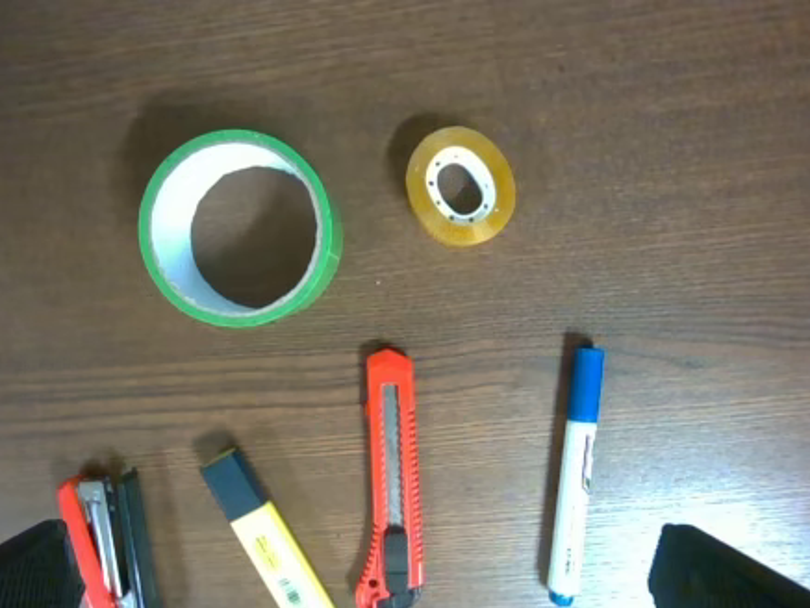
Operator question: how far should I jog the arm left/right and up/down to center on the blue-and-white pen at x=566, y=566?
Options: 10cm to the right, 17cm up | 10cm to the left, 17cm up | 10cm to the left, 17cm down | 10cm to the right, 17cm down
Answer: 10cm to the right, 17cm down
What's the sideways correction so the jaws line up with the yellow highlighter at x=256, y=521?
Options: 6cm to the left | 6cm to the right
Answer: 6cm to the left
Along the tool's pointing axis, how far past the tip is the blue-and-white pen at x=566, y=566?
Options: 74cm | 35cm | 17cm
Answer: 17cm
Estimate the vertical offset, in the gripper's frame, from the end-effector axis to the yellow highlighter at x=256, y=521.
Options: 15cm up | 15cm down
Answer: 15cm down
